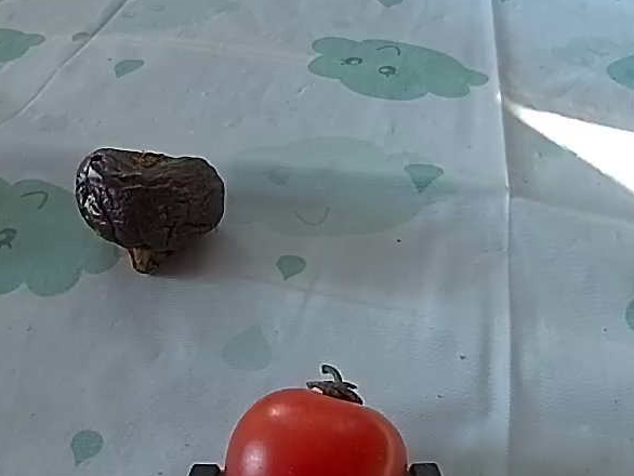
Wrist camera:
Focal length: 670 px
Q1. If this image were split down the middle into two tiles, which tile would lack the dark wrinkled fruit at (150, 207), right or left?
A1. right

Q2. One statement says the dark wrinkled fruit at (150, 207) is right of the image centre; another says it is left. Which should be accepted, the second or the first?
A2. the second

